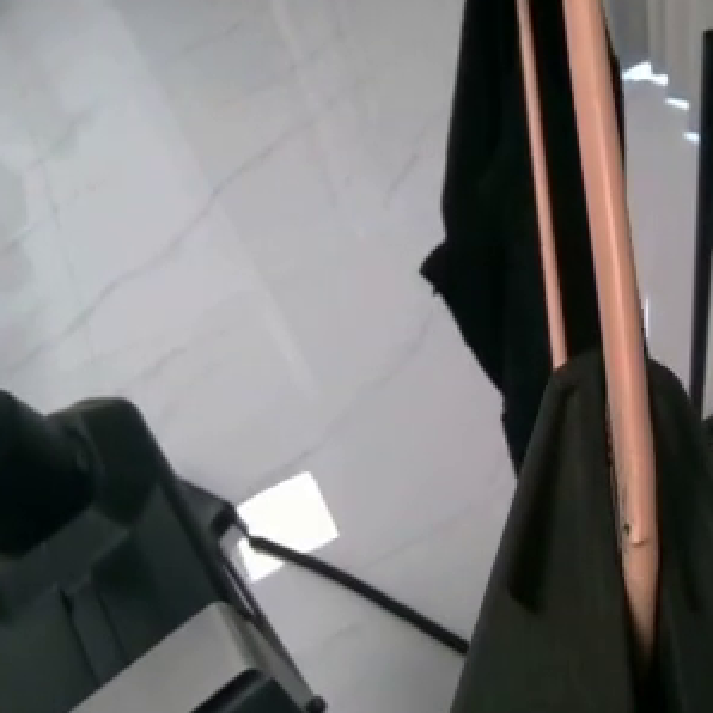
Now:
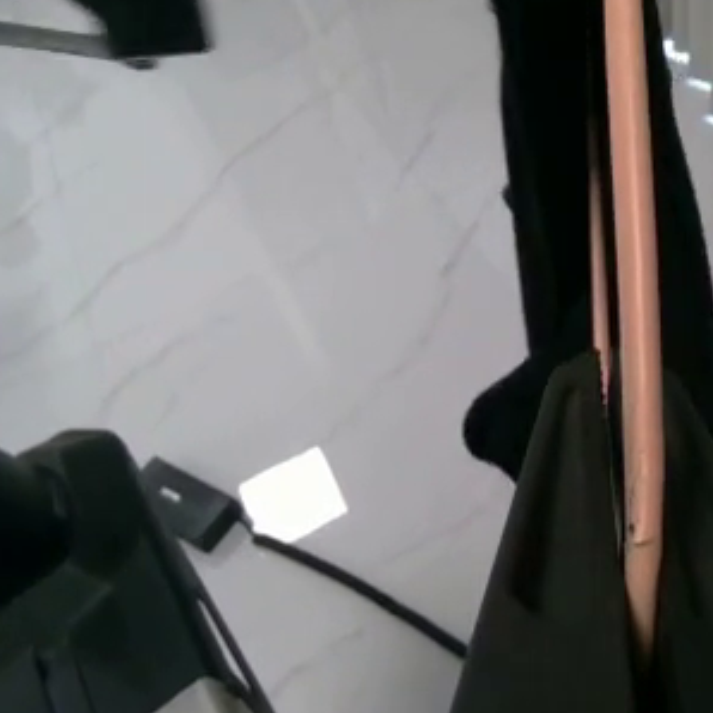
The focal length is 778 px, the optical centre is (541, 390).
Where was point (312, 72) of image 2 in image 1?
[301, 98]
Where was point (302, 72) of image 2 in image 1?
[292, 98]
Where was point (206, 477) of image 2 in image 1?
[203, 484]
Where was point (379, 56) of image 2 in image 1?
[366, 81]
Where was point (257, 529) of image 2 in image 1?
[252, 532]
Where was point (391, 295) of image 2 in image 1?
[380, 307]
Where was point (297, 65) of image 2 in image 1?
[287, 92]
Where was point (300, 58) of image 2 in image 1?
[289, 85]
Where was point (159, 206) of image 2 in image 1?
[153, 228]
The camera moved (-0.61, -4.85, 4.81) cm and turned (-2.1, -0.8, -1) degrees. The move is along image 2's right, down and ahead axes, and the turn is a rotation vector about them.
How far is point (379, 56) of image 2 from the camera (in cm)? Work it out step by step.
In image 1: (366, 81)
Lens distortion: small
With the camera's turn undone = (366, 81) rotated by (2.1, 0.8, 1) degrees = (380, 46)
Shift in y = 46 − 56 = -10 px
Pixels from centre = 46 − 390 = -344 px
Depth = (focal length × move down − pixels from centre × move ahead) ÷ shift = (778 × (-4.85) − (-344) × 4.81) ÷ (-10) = (-3773.3 − (-1654.64)) ÷ (-10) = -2118.66 ÷ (-10) = 211.9 cm
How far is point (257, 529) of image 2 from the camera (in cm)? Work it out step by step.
In image 1: (252, 532)
Lens distortion: small
With the camera's turn undone = (252, 532) rotated by (2.1, 0.8, 1) degrees = (264, 497)
Shift in y = 497 − 529 = -32 px
Pixels from centre = 497 − 390 = 107 px
Depth = (focal length × move down − pixels from centre × move ahead) ÷ shift = (778 × (-4.85) − 107 × 4.81) ÷ (-32) = (-3773.3 − 514.67) ÷ (-32) = -4287.97 ÷ (-32) = 134.0 cm
